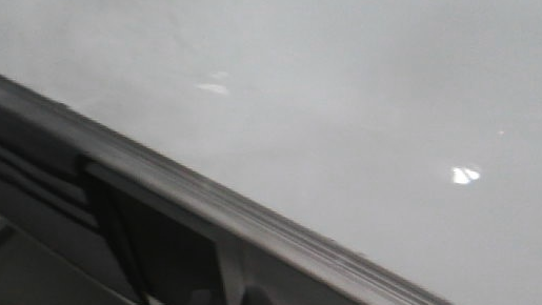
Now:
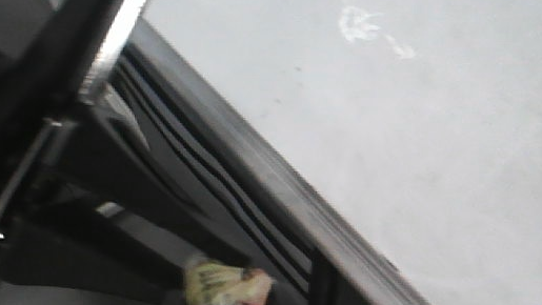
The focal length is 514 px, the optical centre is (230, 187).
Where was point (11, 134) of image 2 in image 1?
moved
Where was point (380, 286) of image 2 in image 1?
[64, 123]
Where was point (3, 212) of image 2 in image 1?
moved
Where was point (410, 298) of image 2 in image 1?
[84, 121]
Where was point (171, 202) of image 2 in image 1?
moved
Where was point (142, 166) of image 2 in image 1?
moved
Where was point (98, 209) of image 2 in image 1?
moved
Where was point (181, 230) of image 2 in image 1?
moved
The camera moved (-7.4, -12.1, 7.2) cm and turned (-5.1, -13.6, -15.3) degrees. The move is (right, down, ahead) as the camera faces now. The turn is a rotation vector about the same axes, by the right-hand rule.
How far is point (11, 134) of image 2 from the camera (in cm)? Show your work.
Same point in image 1: it moved, so can't triangulate
Depth by eye ≈ 15.0 cm
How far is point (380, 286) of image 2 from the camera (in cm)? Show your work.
Same point in image 1: (64, 123)
Lens distortion: small
With the camera's turn undone = (64, 123) rotated by (5.1, 13.6, 15.3) degrees = (216, 55)
Disparity in y = 55 − 286 = -231 px
Pixels from centre = 55 − 187 = -132 px
Depth = (focal length × move down − pixels from centre × move ahead) ÷ disparity = (514 × (-12.1) − (-132) × 7.2) ÷ (-231) = (-6219.4 − (-950.4)) ÷ (-231) = -5269 ÷ (-231) = 22.8 cm
